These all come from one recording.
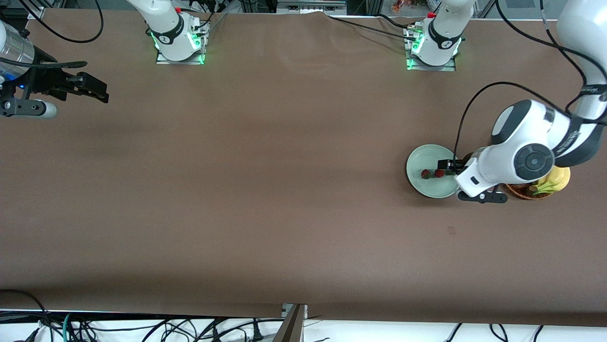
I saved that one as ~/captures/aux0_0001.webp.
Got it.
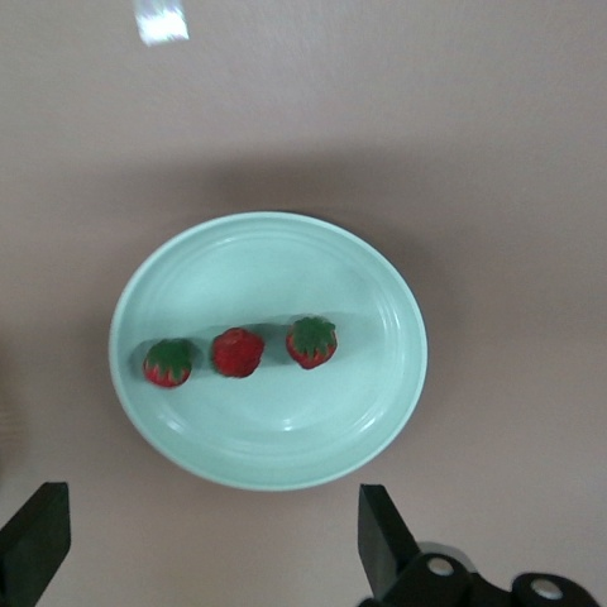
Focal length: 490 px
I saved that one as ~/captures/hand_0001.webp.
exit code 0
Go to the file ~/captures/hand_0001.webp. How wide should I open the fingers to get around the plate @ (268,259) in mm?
195 mm.
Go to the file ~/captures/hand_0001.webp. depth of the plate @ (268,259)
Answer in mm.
298 mm.
